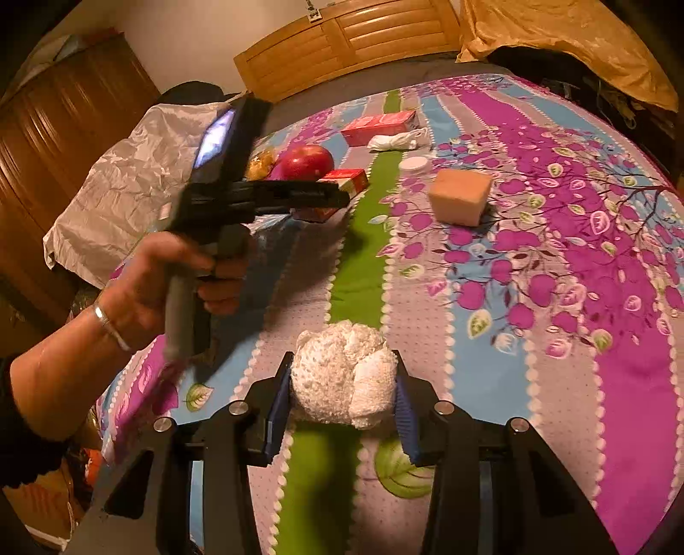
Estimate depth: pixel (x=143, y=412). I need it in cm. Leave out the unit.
20.4

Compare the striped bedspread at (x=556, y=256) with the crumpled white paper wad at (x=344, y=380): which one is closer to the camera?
crumpled white paper wad

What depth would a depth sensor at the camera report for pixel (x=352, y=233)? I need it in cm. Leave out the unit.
24.6

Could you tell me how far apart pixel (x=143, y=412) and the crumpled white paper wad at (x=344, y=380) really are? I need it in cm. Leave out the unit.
25.9

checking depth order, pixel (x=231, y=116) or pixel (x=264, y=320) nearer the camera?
pixel (x=231, y=116)

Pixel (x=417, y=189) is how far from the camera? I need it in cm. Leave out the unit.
24.8

